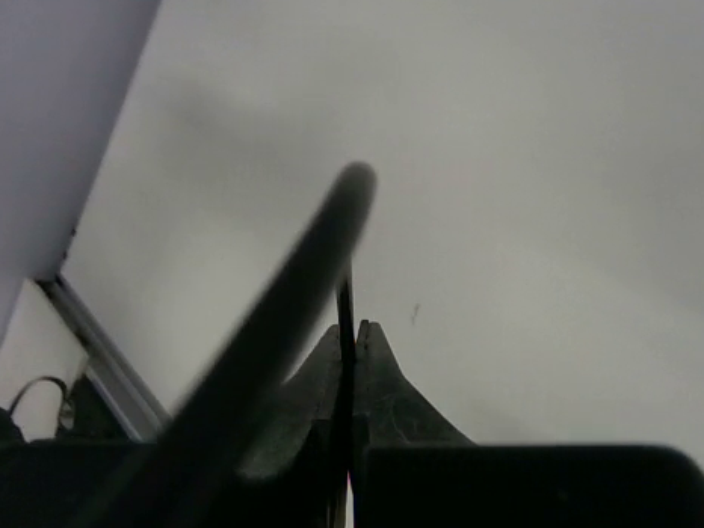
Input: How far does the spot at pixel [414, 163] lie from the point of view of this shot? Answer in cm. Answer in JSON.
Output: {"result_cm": 35.3}
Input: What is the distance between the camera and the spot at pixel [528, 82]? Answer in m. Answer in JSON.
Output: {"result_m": 0.310}
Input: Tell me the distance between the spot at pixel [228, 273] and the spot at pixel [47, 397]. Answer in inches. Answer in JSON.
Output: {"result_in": 11.6}
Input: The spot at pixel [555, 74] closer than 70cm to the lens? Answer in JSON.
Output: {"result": true}
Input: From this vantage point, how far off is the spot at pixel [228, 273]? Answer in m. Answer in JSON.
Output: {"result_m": 0.458}
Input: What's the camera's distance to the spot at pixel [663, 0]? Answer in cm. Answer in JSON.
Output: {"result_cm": 26.8}
